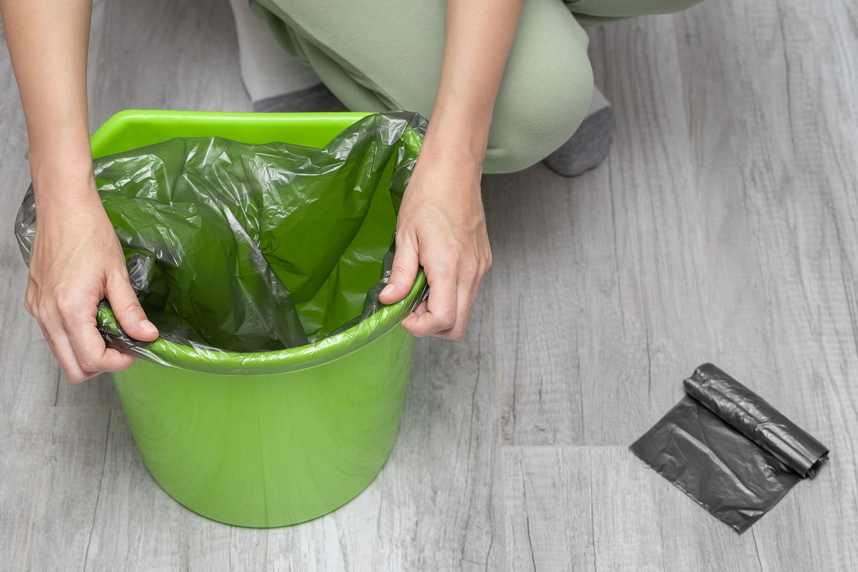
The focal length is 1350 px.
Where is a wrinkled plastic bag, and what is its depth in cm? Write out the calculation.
Location: (252, 242)
Edge pixels: (26, 259), (397, 211)
Apparent span = √((397 - 26)² + (259 - 211)²) = 374 px
True span ≈ 32.7 cm
Depth = focal length · true span / apparent span = 1350 · 32.7 / 374 = 118.0 cm
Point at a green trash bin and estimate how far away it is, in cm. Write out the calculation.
Location: (274, 395)
Edge pixels: (229, 114), (287, 522)
Apparent span = √((287 - 229)² + (522 - 114)²) = 412 px
True span ≈ 35.4 cm
Depth = focal length · true span / apparent span = 1350 · 35.4 / 412 = 116.0 cm
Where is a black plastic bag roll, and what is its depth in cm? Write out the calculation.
Location: (730, 450)
Edge pixels: (658, 422), (813, 477)
Apparent span = √((813 - 658)² + (477 - 422)²) = 164 px
True span ≈ 16.0 cm
Depth = focal length · true span / apparent span = 1350 · 16.0 / 164 = 131.7 cm
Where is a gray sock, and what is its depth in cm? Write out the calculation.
Location: (300, 101)
Edge pixels: (253, 105), (338, 99)
Apparent span = √((338 - 253)² + (105 - 99)²) = 85 px
True span ≈ 9.4 cm
Depth = focal length · true span / apparent span = 1350 · 9.4 / 85 = 149.3 cm
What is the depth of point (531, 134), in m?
1.25
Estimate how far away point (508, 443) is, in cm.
131.8
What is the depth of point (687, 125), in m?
1.54
